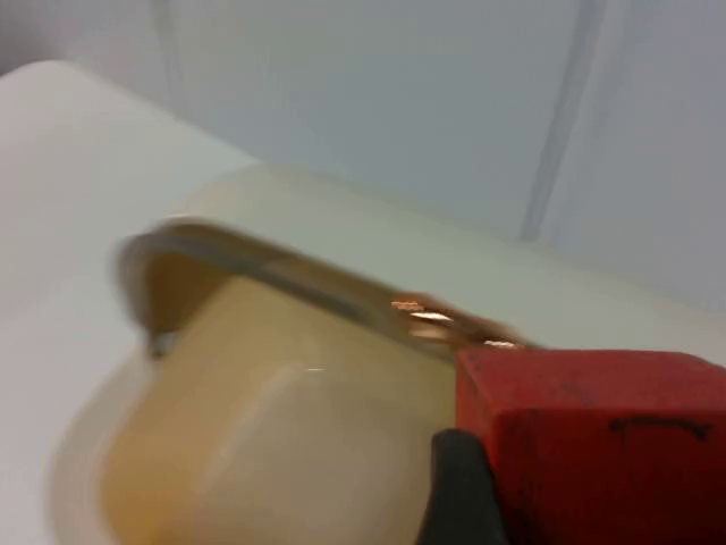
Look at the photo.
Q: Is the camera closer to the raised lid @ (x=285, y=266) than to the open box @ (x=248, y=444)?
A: yes
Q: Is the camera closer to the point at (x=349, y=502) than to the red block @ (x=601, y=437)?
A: no
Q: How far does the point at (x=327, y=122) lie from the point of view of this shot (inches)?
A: 25.2 inches
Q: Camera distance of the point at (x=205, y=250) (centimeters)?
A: 30.3 centimeters
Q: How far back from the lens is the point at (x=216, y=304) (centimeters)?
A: 42.3 centimeters
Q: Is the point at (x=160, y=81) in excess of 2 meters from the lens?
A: no
